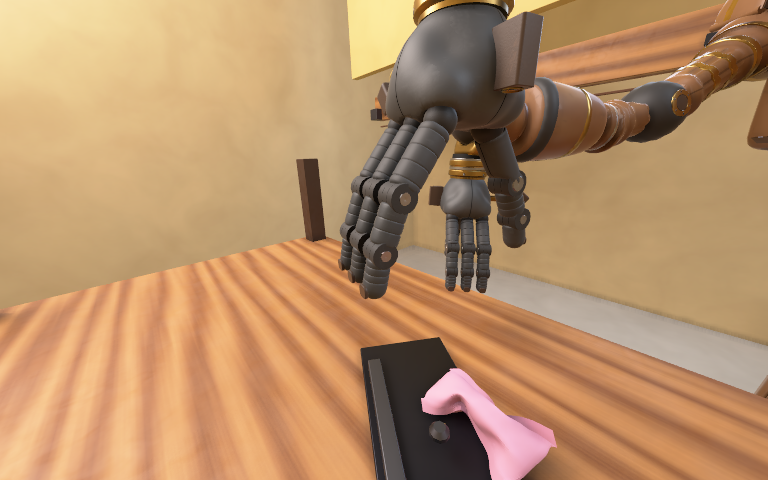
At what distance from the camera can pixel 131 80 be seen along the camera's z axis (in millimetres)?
1460

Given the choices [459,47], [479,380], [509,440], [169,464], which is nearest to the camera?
[459,47]

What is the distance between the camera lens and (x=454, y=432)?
28.9 cm

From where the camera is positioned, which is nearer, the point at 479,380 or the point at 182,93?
the point at 479,380

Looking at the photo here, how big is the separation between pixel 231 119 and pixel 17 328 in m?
1.64

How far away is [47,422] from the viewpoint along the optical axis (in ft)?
1.07

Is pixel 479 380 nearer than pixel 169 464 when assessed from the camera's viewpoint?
No

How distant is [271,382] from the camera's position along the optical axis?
0.37m

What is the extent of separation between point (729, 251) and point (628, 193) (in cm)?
56.0

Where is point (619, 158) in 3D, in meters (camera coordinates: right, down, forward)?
(1.539, -0.533, 1.765)

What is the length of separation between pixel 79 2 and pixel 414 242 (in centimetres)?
297.5

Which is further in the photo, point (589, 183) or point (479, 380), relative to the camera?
point (589, 183)

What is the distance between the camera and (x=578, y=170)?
1941mm

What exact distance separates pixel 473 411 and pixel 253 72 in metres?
2.26

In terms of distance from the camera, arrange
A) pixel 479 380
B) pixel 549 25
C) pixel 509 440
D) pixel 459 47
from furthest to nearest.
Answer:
pixel 549 25
pixel 479 380
pixel 509 440
pixel 459 47

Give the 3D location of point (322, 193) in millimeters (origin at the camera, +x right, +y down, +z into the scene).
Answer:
(-539, -407, 2366)

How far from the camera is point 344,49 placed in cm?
223.6

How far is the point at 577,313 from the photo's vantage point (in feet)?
6.05

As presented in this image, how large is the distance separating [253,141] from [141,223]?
2.791 ft

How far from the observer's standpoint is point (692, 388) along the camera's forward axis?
1.116 ft

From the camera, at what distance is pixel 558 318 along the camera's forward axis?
1.80 m

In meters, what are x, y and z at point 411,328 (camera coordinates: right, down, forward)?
(0.049, 0.156, 0.476)

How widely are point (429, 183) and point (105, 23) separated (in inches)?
99.32
